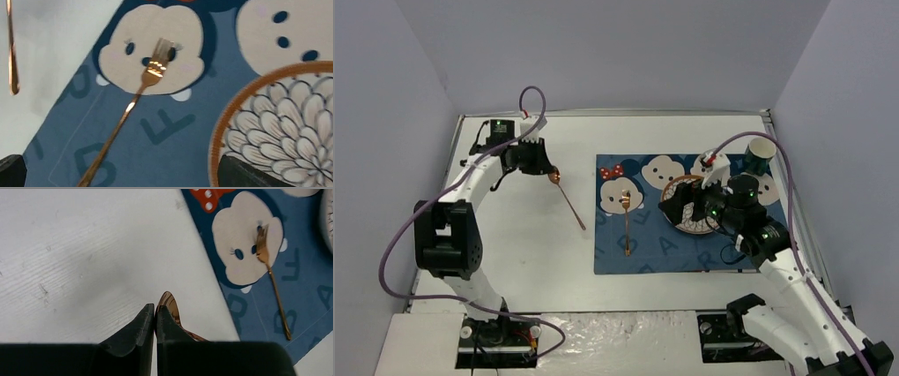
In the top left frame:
Q1. Relative to the TCP, is the round floral plate @ (x=308, y=126) off to the right?
A1. Yes

Q2. how far till the fingertips are even with the round floral plate @ (x=308, y=126)
Use cm.
A2. 12.3 centimeters

